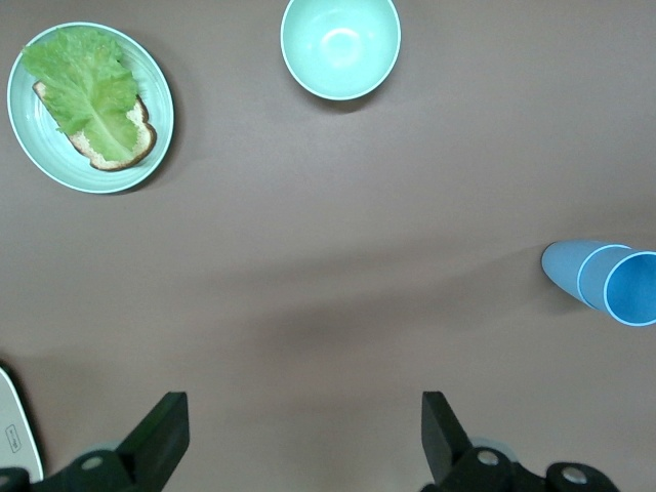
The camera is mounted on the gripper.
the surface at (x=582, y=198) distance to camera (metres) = 0.52
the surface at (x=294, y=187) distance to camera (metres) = 0.52
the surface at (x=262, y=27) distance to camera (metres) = 0.48
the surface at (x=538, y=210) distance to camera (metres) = 0.53
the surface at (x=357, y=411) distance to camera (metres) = 0.58
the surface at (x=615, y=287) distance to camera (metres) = 0.47
